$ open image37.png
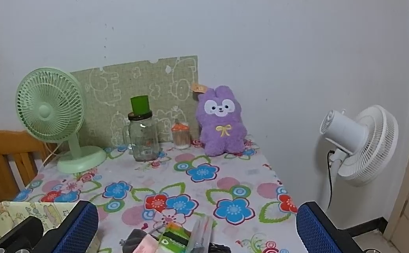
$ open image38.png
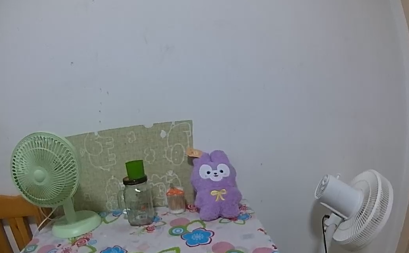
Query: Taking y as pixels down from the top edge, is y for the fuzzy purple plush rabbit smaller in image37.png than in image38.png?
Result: yes
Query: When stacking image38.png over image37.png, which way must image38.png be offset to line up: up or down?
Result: up
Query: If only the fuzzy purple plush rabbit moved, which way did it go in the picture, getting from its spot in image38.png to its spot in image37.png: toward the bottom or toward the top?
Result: toward the top
